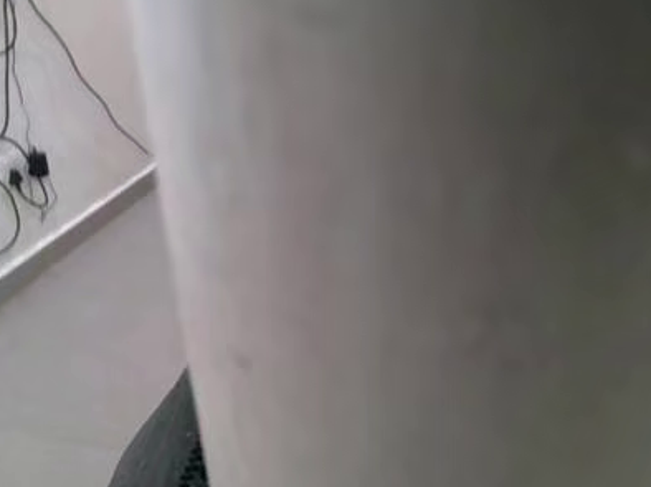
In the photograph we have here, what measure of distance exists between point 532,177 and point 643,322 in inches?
0.58

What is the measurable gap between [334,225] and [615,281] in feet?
0.07

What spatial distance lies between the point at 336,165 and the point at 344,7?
11 millimetres

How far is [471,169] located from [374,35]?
0.037 ft

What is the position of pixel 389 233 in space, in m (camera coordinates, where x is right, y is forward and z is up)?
(0.005, 0.049, 0.001)

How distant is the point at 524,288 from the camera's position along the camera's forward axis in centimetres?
4.8

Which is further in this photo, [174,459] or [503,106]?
[174,459]

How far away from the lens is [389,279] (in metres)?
0.05

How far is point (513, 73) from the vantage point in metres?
0.04

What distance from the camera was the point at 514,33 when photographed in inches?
1.65

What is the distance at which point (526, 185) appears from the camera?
0.05 m

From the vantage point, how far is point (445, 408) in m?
0.05

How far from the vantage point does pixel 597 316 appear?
0.160 feet

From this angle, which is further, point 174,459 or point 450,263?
point 174,459

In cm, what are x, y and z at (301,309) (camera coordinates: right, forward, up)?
(-0.2, 5.4, -0.5)

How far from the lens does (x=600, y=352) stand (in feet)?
0.16

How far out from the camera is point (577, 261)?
4.7 centimetres

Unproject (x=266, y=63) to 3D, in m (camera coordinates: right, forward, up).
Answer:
(-0.004, 0.048, 0.013)

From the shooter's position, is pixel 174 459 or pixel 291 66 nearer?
pixel 291 66
